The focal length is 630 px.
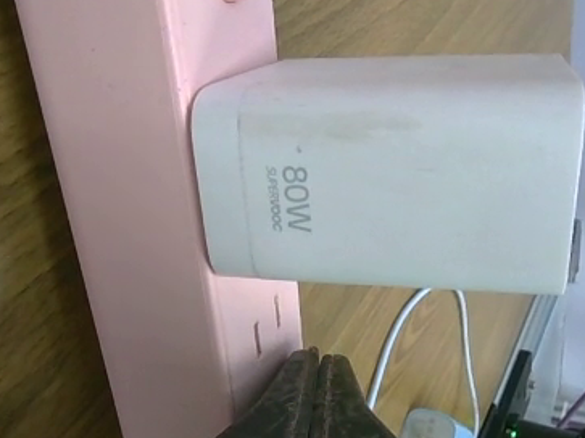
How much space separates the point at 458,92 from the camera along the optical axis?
0.090 meters

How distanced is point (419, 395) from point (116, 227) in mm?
248

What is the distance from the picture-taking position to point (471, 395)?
0.415m

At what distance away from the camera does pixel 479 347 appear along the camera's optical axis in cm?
42.2

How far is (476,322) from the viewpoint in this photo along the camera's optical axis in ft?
1.324

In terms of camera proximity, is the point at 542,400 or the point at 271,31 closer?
the point at 271,31

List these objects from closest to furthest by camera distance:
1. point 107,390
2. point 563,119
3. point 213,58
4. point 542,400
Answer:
point 563,119, point 213,58, point 107,390, point 542,400

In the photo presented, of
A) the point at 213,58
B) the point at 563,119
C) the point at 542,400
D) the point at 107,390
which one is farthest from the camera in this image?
the point at 542,400

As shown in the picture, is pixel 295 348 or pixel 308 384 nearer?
pixel 308 384

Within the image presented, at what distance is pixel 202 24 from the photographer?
103 mm

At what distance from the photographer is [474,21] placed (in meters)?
0.324

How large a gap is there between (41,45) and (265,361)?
0.226ft

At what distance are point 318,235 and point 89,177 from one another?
41 mm

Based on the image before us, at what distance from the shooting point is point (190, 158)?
10.2 cm

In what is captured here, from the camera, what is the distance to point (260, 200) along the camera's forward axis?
100 millimetres

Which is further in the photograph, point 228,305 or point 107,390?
point 107,390

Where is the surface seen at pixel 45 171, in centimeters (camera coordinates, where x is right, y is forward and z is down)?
(-4.5, 12.0, -0.8)

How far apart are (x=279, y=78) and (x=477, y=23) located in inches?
10.12

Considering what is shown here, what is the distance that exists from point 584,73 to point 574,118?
59.8 cm

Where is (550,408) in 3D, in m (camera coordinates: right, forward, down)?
(0.342, 0.789, 0.250)

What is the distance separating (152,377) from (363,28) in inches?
5.78

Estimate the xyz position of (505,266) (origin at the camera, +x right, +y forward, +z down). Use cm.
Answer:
(3.1, 9.1, 0.7)

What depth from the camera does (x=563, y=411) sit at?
834 mm
